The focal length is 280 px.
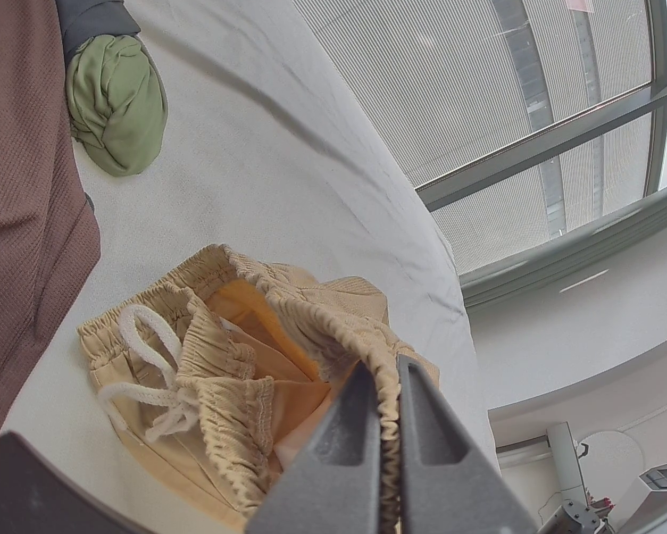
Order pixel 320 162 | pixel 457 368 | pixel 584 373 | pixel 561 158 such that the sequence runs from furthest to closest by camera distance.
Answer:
pixel 584 373 > pixel 561 158 > pixel 457 368 > pixel 320 162

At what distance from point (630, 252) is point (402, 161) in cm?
192.4

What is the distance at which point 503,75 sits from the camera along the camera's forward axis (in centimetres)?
90.3

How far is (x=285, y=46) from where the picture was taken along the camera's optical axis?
53.2cm

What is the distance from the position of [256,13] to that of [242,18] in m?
0.090

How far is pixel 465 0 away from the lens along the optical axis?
2.254ft

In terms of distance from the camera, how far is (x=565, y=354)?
4.875 ft

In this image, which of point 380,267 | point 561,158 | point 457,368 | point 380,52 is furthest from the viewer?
point 561,158

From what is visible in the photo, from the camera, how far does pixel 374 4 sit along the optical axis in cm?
76.4

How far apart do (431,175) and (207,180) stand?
135.6cm

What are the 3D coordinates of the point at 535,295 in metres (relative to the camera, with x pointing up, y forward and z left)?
(-0.277, 1.778, -1.520)

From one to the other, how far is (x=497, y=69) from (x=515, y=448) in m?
2.741

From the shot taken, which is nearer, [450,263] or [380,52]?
[380,52]

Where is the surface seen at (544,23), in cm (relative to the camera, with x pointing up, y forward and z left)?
(103.2, 66.6, -88.5)

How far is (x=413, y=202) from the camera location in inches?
45.38

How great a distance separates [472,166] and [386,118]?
1.800 feet

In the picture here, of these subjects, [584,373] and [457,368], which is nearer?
[457,368]

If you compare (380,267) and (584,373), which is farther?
(584,373)

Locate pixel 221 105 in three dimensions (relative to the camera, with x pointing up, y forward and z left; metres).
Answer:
(0.207, 0.322, 0.159)

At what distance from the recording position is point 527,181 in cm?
122.1

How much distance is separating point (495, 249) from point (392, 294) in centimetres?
142.0

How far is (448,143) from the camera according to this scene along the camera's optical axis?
122.7 centimetres

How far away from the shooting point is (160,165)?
23.8cm
